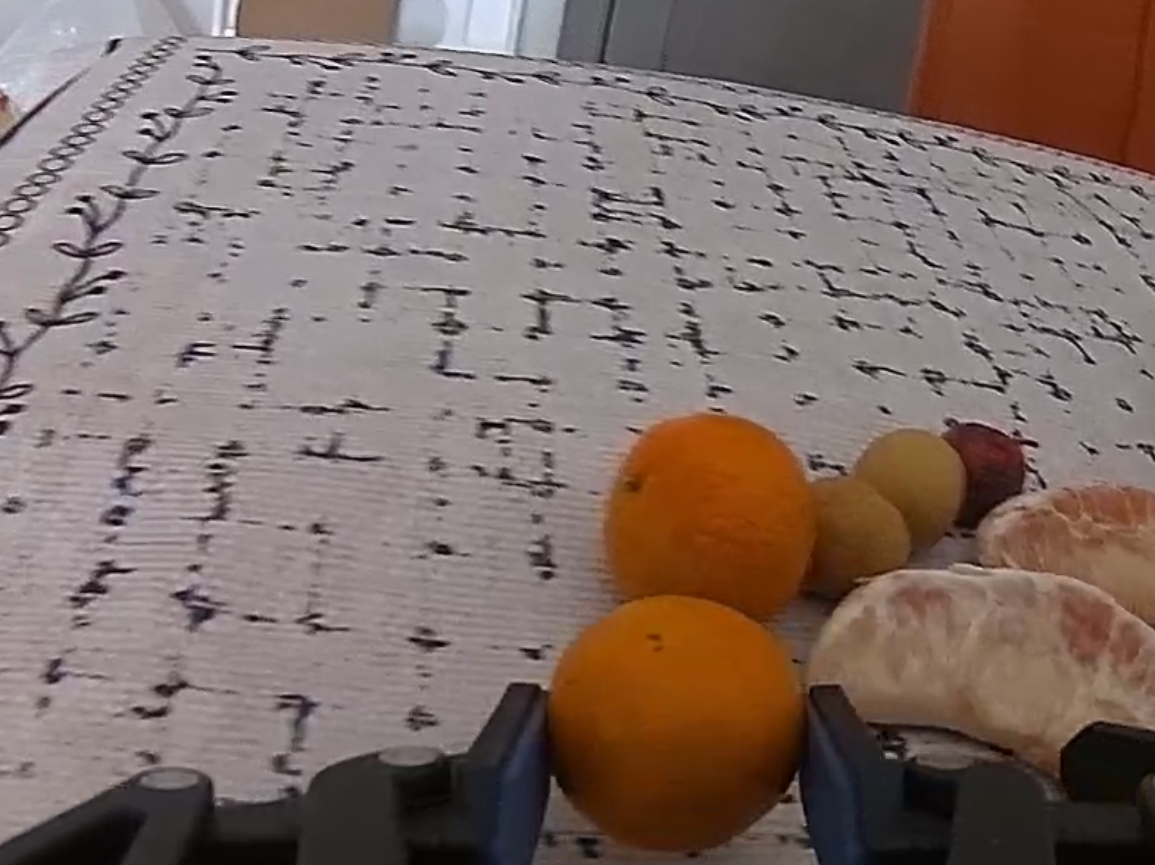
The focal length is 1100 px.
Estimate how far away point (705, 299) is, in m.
0.32
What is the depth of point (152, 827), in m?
0.08
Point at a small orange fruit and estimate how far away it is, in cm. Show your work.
Pixel: (679, 708)
Opposite edges: (676, 596), (676, 851)
Span in the image = 851 - 596 = 255 px
Physical span ≈ 3.5 cm
Distance = focal length × physical span / span in the image = 1100 × 3.5 / 255 = 15.1 cm
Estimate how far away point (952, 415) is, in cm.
29.1
